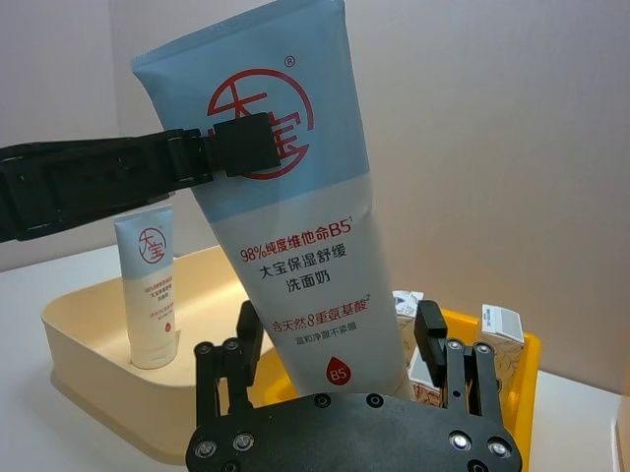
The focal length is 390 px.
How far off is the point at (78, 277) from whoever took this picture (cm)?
66.8

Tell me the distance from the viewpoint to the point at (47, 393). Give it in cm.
38.5

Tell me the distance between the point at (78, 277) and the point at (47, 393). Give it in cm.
33.0

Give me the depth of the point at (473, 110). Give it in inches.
17.5

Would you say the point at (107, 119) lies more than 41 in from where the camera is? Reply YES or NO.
NO

